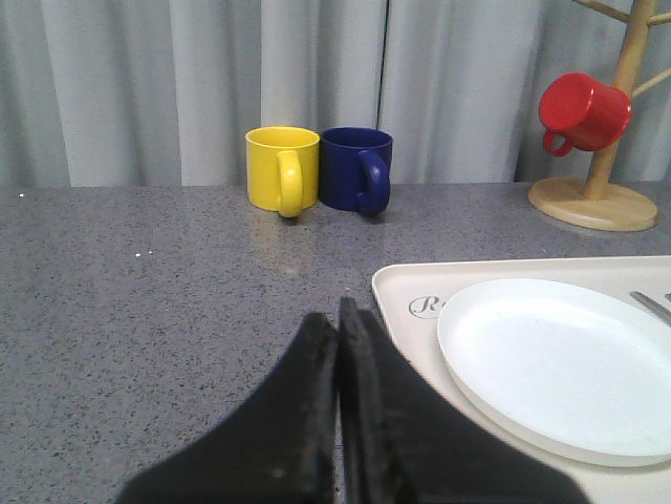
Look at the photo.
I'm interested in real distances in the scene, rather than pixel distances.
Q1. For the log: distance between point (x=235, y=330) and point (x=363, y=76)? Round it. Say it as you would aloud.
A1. thirty-seven centimetres

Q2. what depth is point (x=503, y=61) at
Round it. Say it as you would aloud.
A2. sixty-five centimetres

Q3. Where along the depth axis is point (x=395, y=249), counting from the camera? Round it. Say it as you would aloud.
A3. fifty-four centimetres

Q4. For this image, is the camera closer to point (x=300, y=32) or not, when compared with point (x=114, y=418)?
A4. nope

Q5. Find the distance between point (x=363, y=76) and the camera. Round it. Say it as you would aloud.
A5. sixty-four centimetres

